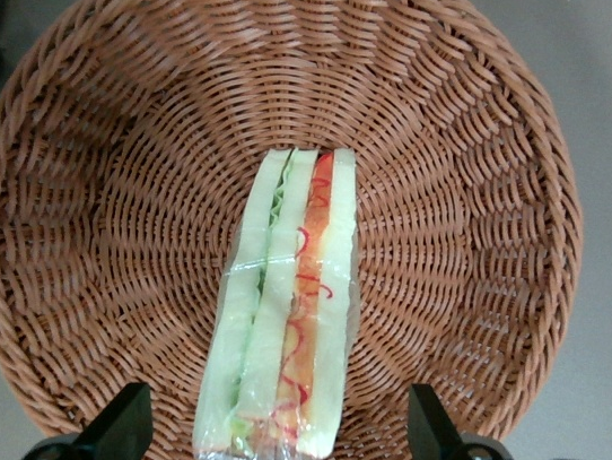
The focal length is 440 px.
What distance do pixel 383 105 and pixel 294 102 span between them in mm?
49

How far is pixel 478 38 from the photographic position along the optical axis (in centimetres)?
20.1

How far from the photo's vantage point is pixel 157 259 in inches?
9.83

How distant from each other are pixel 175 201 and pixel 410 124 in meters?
0.138

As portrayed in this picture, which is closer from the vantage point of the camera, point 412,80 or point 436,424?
point 436,424

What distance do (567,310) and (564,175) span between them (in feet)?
0.219

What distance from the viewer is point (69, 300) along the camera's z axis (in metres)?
0.238

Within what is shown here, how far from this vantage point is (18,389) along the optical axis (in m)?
0.212

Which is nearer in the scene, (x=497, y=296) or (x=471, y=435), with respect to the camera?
(x=471, y=435)

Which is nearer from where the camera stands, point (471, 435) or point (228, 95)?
point (471, 435)

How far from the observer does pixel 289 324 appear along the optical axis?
0.540ft

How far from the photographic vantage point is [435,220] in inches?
9.74

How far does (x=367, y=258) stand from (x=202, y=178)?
0.335 feet

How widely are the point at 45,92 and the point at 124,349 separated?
14.1 centimetres

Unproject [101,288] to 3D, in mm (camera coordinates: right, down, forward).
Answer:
(-116, 34, 249)

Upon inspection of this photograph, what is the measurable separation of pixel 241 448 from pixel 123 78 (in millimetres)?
184

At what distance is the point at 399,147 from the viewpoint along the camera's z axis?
244 mm

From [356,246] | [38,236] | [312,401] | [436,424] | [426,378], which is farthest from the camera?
[426,378]

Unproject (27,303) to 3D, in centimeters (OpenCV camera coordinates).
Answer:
(-13.9, 3.7, 22.0)

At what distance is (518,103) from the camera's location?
0.205 metres

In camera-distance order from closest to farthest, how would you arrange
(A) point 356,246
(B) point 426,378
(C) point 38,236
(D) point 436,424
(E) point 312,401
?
1. (D) point 436,424
2. (E) point 312,401
3. (A) point 356,246
4. (C) point 38,236
5. (B) point 426,378

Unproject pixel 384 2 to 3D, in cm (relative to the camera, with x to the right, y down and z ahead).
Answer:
(3.7, -10.7, 21.0)

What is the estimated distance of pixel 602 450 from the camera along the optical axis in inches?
11.15
